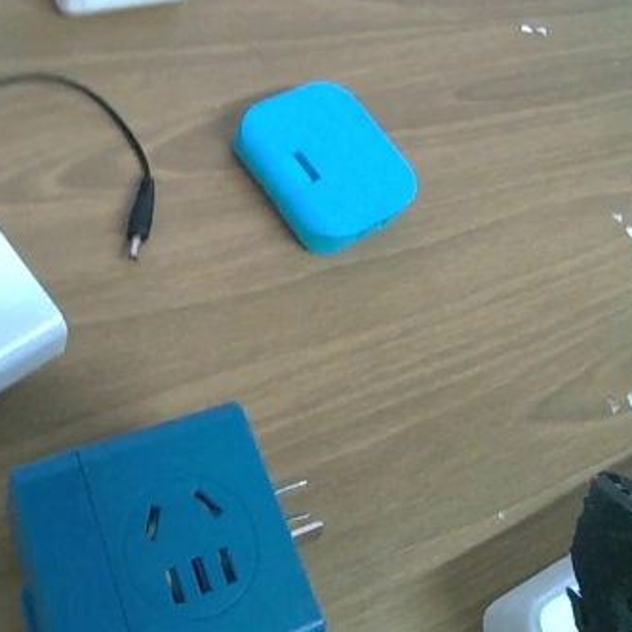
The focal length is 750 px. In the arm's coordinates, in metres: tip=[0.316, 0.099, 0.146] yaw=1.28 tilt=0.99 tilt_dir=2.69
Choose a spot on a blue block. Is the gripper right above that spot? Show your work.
Blue block: at (170, 592)
Where the gripper would land: (133, 594)
Error right in the picture ≈ 0.007 m
Error up in the picture ≈ 0.001 m
Picture right, in the arm's axes = (cos(yaw), sin(yaw)) = (cos(1.28), sin(1.28)) = (0.287, 0.958)
Picture up, in the arm's axes = (-sin(yaw), cos(yaw)) = (-0.958, 0.287)
Move = error right × picture right + error up × picture up = 0.007 × (0.287, 0.958) + 0.001 × (-0.958, 0.287) = (0.001, 0.007) m
Target = tip + move = (0.316, 0.099) + (0.001, 0.007) = (0.317, 0.106) m
Distance to move = √(0.001² + 0.007²) = 0.007 m
Lined up (within 0.02 m)? 0.007 < 0.02, so yes
